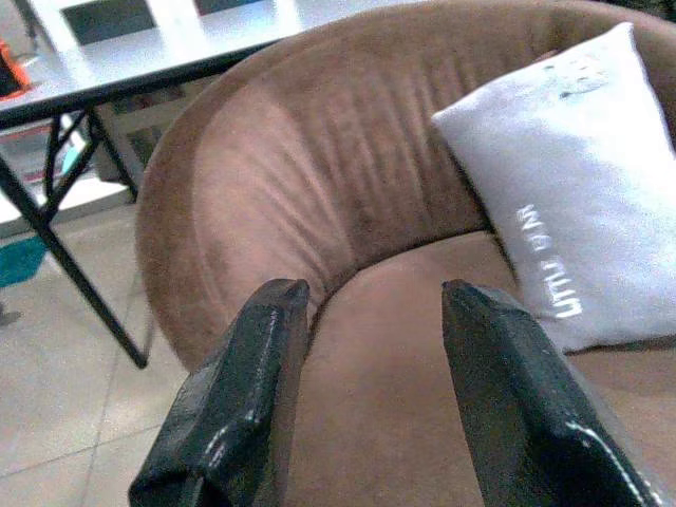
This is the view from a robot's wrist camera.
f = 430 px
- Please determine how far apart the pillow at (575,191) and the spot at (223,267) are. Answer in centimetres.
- About 41.6 centimetres apart.
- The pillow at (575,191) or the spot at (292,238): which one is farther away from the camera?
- The farther one is the spot at (292,238).
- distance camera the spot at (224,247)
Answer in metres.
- Roughly 0.500 metres.
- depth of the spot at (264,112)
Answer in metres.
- 0.605 metres from the camera.
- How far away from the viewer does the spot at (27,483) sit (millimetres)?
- It's roughly 955 millimetres from the lens.
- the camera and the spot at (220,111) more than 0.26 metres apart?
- Yes
